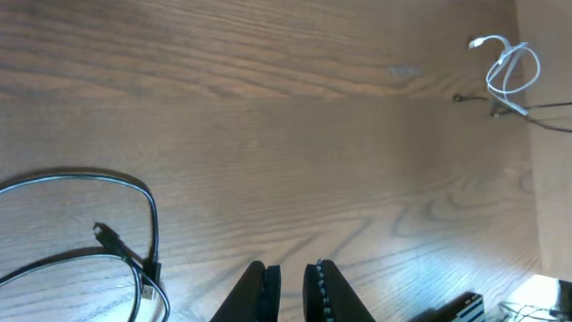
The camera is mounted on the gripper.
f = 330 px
<question>Estimate the distance between the camera and the surface at x=515, y=87.
A: 80 cm B: 36 cm C: 54 cm</question>
<answer>A</answer>
<question>From where this photo was taken, how far away is the surface at x=141, y=21?
A: 33 cm B: 49 cm</question>
<answer>A</answer>
<question>Depth reading at the surface at x=168, y=281?
A: 50 cm B: 33 cm C: 22 cm</question>
<answer>B</answer>
<question>Depth of the surface at x=1, y=2 from the viewer?
A: 27 cm B: 13 cm</question>
<answer>A</answer>
<question>Estimate depth: the surface at x=290, y=314.
A: 10 cm B: 41 cm C: 20 cm</question>
<answer>B</answer>
<question>Please give distance of the surface at x=42, y=188 from the surface at x=468, y=117.
A: 71 cm B: 40 cm C: 23 cm</question>
<answer>A</answer>
